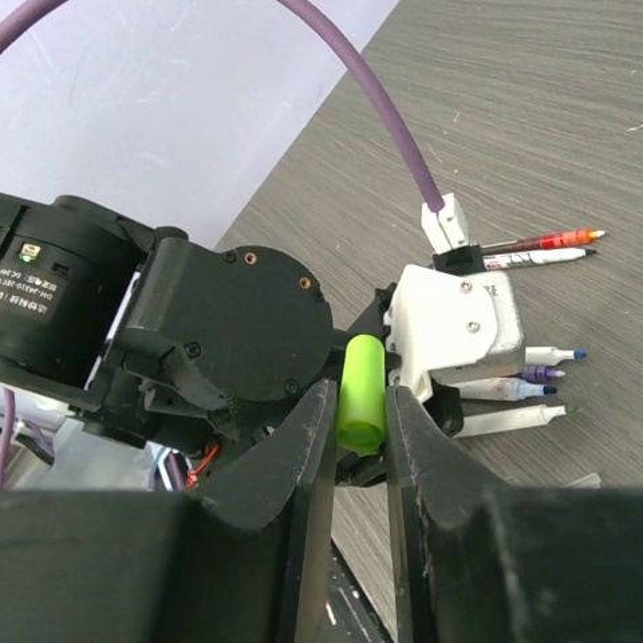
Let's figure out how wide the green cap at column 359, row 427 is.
around 1.1 cm
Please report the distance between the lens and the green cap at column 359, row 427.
around 13.1 cm
